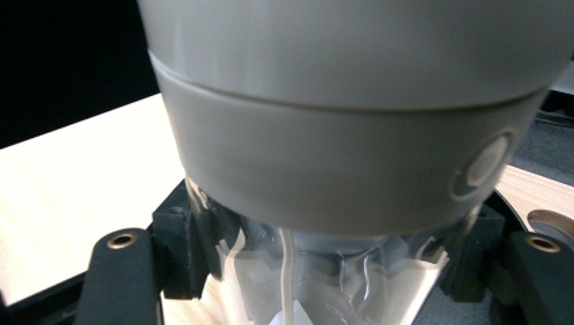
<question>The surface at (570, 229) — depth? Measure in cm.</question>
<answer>28.3 centimeters</answer>
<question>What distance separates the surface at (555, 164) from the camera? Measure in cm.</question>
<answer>139.5 centimeters</answer>
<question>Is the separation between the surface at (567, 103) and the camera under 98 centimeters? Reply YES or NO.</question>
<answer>NO</answer>
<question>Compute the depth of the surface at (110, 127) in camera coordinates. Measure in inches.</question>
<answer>16.1 inches</answer>
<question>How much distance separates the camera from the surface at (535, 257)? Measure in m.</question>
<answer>0.061 meters</answer>
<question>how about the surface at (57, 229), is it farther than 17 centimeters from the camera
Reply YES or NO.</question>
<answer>YES</answer>
